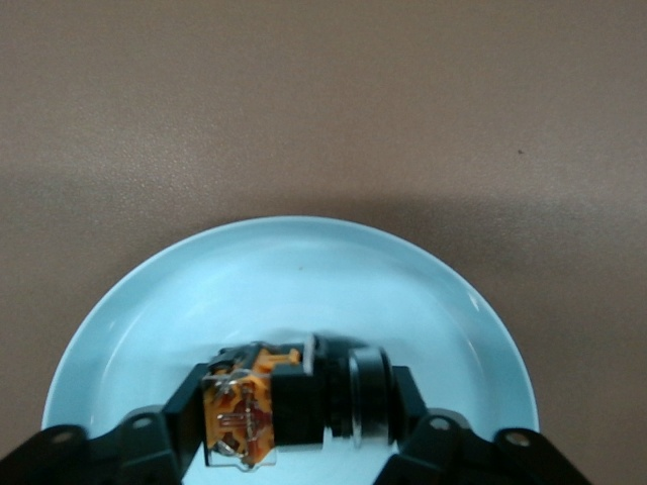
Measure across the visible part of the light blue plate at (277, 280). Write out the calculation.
Real size ≈ 15.4 cm
Opposite edges: (80, 326), (505, 327)
Size in pixels = √((505 − 80)² + (327 − 326)²) = 425 px
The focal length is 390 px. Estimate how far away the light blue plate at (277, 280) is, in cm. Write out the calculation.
Depth = focal length × real size ÷ size in pixels = 390 × 15.4 ÷ 425 = 14.1 cm
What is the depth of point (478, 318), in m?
0.148
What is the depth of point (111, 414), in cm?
15.3
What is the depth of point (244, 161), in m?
0.153
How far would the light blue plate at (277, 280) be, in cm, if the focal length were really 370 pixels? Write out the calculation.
Depth = focal length × real size ÷ size in pixels = 370 × 15.4 ÷ 425 = 13.4 cm
